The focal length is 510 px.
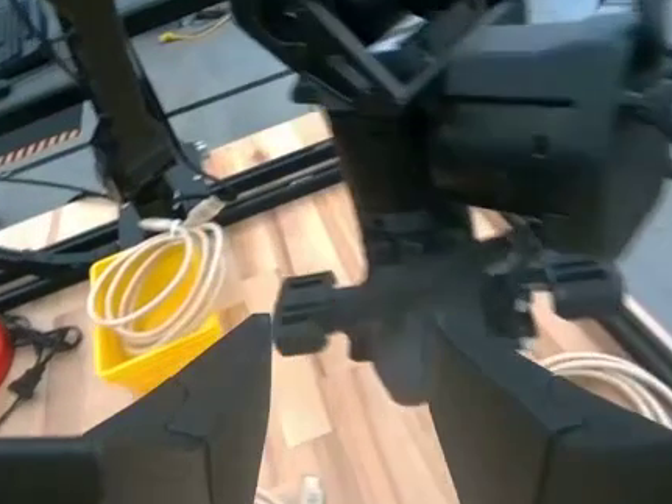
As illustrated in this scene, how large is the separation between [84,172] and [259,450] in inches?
106.00

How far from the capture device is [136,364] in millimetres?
440

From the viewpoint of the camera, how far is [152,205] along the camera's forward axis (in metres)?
0.600

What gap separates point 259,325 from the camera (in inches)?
3.69

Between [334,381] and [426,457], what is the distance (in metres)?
0.105

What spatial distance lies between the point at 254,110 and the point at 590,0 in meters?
1.797

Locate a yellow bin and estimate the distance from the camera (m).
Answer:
[139, 362], 0.439 m

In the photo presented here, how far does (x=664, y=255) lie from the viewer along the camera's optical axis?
1.523m

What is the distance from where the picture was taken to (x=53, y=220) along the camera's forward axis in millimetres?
728

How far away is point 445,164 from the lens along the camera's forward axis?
19.8 centimetres

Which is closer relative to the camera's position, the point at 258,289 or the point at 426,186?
the point at 426,186

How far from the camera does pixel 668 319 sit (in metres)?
1.385

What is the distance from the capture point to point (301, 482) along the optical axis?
411 millimetres

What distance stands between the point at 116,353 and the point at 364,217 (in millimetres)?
335

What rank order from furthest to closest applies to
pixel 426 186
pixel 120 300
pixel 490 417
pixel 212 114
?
pixel 212 114, pixel 120 300, pixel 426 186, pixel 490 417

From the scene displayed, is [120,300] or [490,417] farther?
[120,300]

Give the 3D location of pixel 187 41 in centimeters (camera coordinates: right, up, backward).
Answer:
(-100.3, 142.1, -332.2)

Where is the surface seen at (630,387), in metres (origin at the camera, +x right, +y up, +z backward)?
(0.234, -0.108, -0.417)
